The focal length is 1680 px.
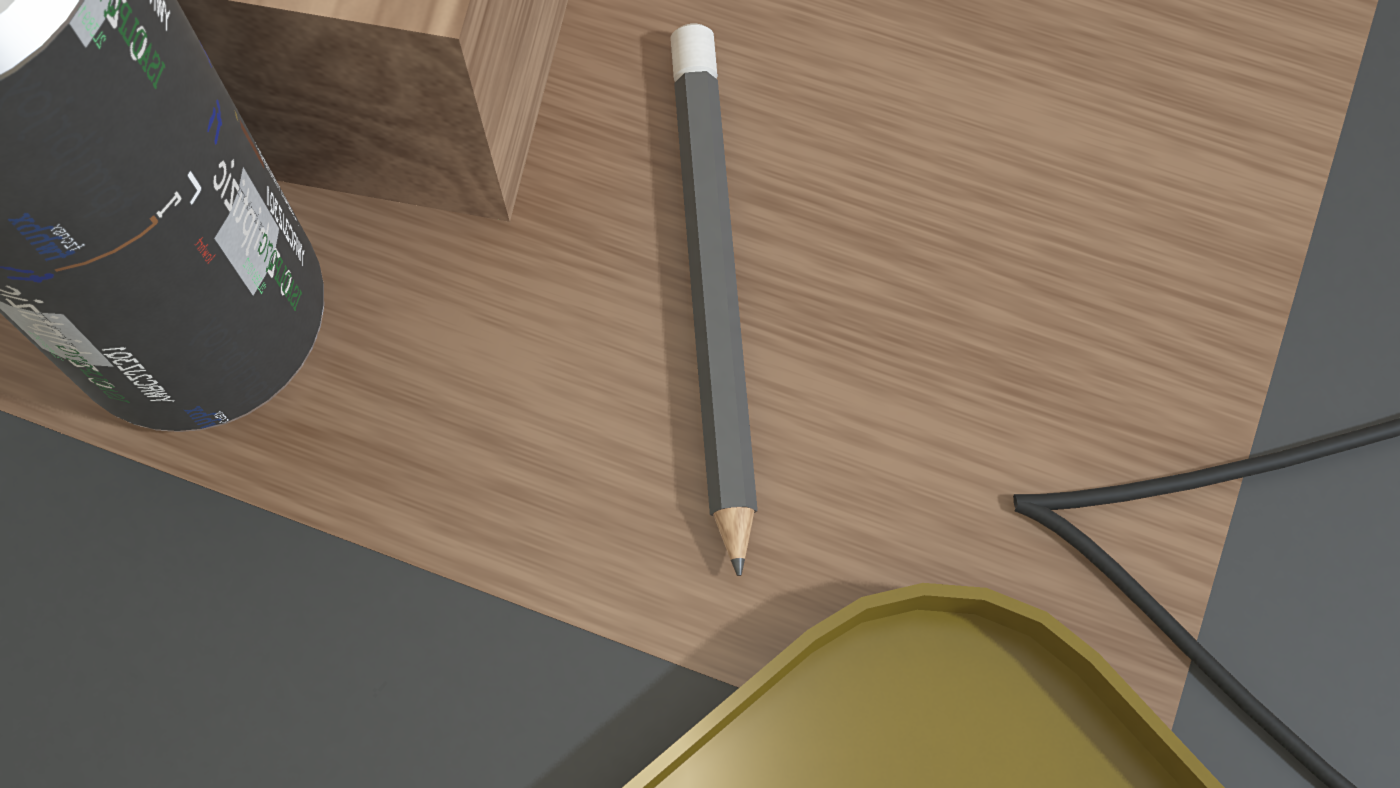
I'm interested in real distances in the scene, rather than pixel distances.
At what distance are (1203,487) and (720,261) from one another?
0.341 ft

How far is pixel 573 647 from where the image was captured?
317 millimetres

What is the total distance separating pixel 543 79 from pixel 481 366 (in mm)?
64

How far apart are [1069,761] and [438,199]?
6.51 inches

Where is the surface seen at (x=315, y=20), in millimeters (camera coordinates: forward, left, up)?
(285, 65, 63)

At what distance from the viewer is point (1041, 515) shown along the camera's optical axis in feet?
1.053

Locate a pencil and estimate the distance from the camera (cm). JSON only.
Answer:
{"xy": [714, 290], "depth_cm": 33.2}

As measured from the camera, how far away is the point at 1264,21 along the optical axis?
36.0cm

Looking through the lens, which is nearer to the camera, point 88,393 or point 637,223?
point 88,393

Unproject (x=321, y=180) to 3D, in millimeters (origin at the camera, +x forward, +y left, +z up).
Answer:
(346, 78, 44)

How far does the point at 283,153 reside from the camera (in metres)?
0.338

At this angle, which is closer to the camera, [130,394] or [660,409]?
[130,394]

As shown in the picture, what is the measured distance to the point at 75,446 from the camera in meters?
0.332

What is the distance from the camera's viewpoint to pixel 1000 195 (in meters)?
0.347

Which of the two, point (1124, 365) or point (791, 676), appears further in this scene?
point (1124, 365)

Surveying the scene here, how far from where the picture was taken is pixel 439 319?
340 millimetres

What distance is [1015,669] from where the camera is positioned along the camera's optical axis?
31.1cm

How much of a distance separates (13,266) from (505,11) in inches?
4.01
